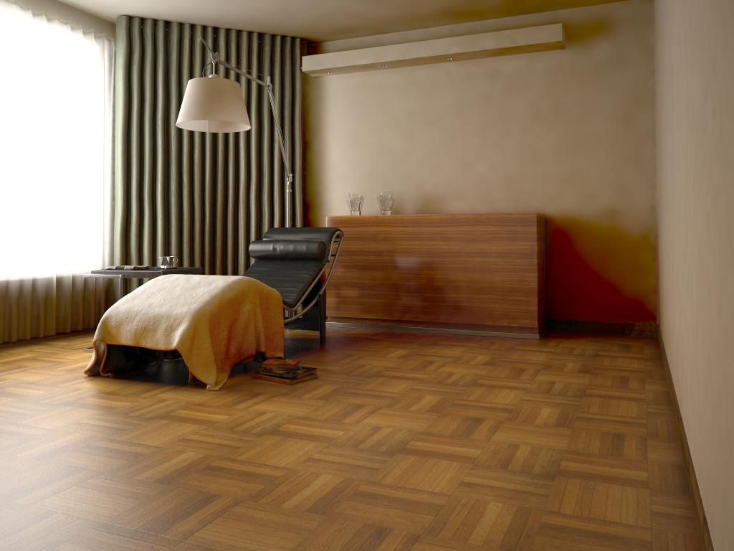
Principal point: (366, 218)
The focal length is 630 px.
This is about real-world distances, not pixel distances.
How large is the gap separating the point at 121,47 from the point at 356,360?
10.3 ft

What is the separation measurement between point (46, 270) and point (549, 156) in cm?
378

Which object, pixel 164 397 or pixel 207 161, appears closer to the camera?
pixel 164 397

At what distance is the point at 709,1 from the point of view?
4.07ft

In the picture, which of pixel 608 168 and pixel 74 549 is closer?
pixel 74 549

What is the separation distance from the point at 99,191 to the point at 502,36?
333cm

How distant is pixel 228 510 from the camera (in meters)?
1.71

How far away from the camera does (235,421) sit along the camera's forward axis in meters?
2.52

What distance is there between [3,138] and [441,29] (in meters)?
3.37

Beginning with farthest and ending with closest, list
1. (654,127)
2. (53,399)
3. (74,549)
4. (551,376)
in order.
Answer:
(654,127), (551,376), (53,399), (74,549)

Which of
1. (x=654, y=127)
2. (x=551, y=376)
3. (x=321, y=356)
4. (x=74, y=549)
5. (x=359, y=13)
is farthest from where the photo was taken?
(x=359, y=13)

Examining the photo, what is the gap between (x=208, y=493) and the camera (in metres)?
1.82

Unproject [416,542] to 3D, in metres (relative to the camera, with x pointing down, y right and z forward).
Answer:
(0.78, 0.12, 1.53)

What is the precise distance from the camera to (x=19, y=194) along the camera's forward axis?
14.0 ft

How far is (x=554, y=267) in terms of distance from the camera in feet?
16.0

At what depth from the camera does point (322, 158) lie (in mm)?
5680

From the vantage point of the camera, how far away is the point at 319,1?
4704mm

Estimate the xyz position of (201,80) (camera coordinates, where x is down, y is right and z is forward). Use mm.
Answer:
(-817, -981, 3758)

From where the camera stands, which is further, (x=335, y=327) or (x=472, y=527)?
(x=335, y=327)

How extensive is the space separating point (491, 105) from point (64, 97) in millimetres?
3243

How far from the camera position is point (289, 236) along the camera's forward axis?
15.1 ft

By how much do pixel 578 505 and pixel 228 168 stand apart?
419 centimetres

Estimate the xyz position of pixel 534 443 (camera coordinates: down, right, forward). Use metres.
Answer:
(0.80, 0.60, 2.25)
